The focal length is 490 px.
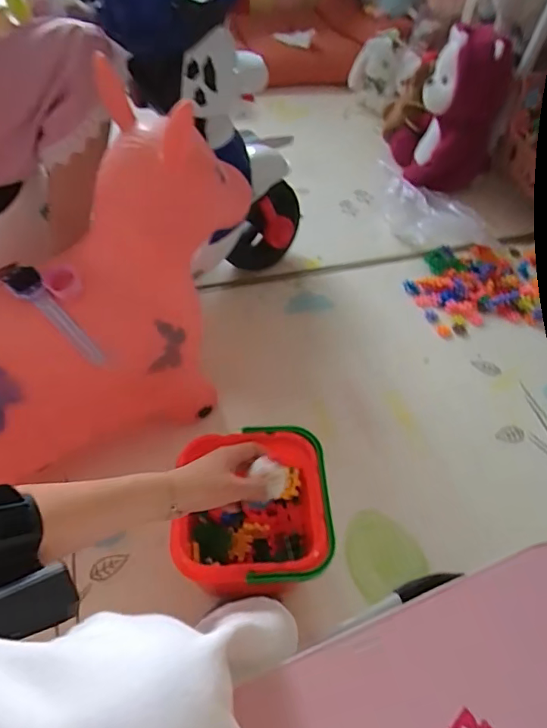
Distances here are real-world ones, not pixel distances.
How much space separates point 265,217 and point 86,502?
2.277 feet

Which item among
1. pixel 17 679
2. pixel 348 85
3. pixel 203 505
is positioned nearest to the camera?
pixel 17 679

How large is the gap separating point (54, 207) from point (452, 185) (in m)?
0.909

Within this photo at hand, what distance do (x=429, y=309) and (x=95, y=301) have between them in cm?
64.1

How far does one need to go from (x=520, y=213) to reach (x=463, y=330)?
45.3 centimetres

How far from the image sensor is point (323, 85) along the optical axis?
1.566 metres

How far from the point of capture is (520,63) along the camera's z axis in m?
1.085

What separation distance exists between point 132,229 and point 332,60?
1.282 metres

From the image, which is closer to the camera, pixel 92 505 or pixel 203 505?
pixel 92 505

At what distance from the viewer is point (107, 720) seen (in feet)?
0.671

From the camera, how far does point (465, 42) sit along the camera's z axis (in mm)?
1018

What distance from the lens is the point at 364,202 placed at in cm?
121.0

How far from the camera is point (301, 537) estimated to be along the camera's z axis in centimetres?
64.1

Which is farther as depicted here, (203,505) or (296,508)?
(296,508)

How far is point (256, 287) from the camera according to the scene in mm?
1013

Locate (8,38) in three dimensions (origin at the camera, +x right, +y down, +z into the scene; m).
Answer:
(-0.336, -0.413, 0.625)

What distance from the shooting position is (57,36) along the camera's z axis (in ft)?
2.112

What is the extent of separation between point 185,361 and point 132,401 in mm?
96

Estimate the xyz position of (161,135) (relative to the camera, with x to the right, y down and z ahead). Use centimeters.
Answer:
(-12.1, -24.8, 53.4)

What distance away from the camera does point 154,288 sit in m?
0.653

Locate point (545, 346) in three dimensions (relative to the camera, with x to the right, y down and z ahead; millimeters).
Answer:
(517, -34, 934)

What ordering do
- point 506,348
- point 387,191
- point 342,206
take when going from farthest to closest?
point 342,206 → point 387,191 → point 506,348

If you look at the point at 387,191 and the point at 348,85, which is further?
the point at 348,85
